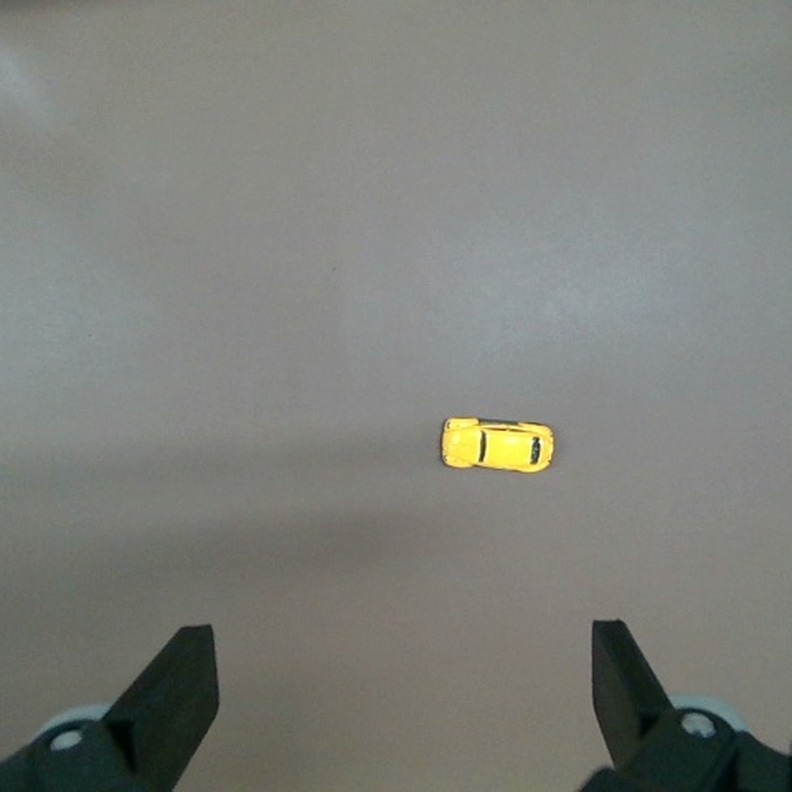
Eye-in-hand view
How long is the yellow beetle car at its longest point? Give it in inches. Roughly is fine.
Answer: 4 inches
Is the yellow beetle car more than 2.8 inches in width?
Answer: no
what is distance of the yellow beetle car to the camera
Give it in inches. Roughly is fine.
Answer: 24 inches
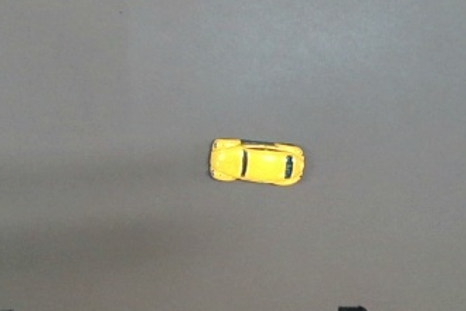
what is distance of the yellow beetle car to the camera
Give it in inches. Roughly is fine.
Answer: 24 inches
